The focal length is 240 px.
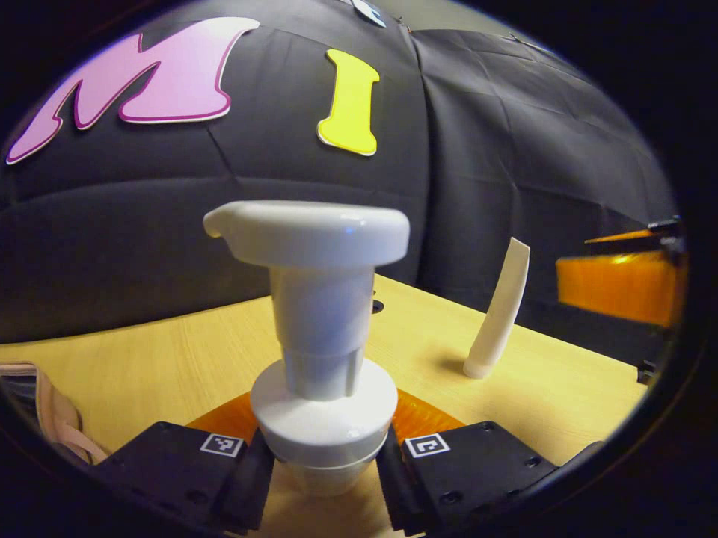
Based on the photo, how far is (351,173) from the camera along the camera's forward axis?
0.451m

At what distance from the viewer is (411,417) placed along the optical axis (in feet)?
0.297

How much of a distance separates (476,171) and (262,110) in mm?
602

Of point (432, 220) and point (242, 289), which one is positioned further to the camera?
point (432, 220)

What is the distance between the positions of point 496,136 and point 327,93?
0.551m

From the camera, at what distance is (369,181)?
495 millimetres

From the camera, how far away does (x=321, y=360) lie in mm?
60

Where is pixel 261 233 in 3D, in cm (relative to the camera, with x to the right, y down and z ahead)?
(-2.0, -0.8, 4.6)

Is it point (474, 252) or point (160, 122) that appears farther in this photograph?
point (474, 252)

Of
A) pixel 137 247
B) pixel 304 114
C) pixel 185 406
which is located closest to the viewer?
pixel 185 406

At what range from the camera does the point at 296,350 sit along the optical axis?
0.196ft

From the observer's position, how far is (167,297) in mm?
288

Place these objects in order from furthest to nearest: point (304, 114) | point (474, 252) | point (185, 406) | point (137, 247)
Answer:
point (474, 252) > point (304, 114) > point (137, 247) > point (185, 406)

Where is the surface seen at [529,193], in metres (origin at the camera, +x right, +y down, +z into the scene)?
(0.531, -0.262, 0.568)

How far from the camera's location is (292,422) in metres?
0.061

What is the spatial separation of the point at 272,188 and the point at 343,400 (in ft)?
1.193

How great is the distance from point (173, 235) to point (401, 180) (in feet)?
1.712

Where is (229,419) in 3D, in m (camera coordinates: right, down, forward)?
(-0.056, 0.077, 0.077)

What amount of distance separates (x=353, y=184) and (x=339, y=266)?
0.459 m

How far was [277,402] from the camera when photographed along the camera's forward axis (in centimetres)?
6.7

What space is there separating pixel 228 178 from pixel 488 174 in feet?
2.237

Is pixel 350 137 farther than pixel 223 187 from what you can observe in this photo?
Yes

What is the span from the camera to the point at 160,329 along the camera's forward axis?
0.275m
